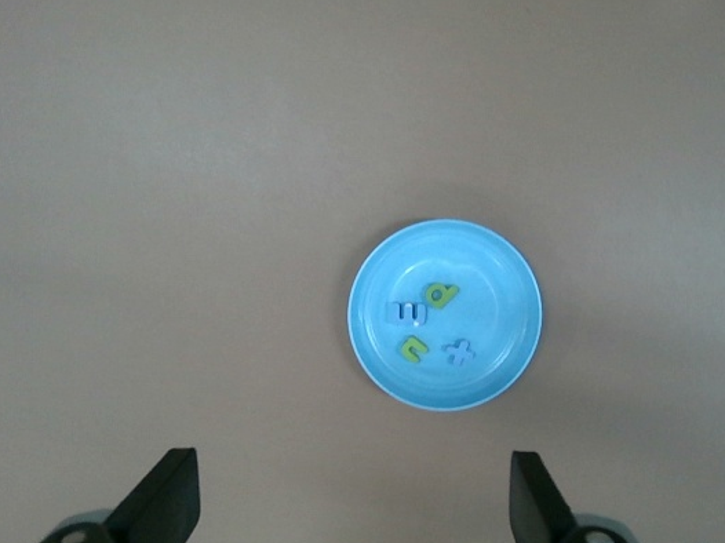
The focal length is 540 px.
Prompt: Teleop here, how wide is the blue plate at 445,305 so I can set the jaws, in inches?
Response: 7.9 in

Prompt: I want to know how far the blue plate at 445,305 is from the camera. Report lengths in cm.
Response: 57.2 cm

